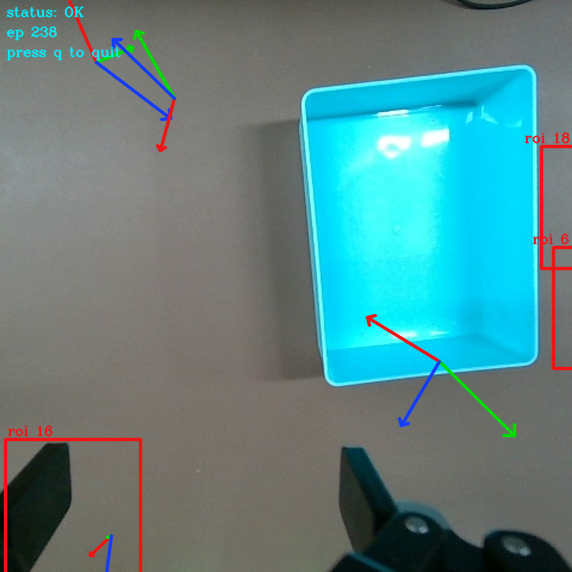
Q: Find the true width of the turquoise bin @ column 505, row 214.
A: 0.24 metres
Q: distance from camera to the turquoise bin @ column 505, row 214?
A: 0.53 metres
